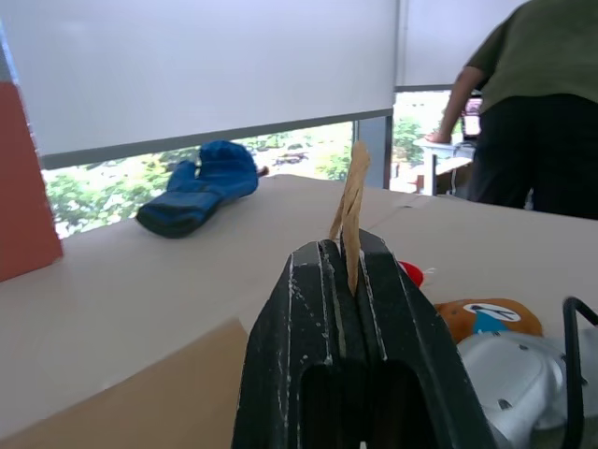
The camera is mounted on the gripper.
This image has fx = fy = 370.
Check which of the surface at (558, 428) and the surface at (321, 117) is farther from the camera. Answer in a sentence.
Of the surface at (558, 428) and the surface at (321, 117), the camera is farther from the surface at (321, 117).
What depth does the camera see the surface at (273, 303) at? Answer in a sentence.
The distance from the camera to the surface at (273, 303) is 6.7 centimetres.
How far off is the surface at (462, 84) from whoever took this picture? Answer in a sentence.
Looking through the camera, the surface at (462, 84) is about 114.1 centimetres away.
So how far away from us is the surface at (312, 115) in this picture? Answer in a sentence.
Measured from the camera, the surface at (312, 115) is 110.5 centimetres away.
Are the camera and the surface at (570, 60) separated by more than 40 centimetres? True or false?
true
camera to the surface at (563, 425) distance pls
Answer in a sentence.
The surface at (563, 425) lies at roughly 18.0 centimetres from the camera.
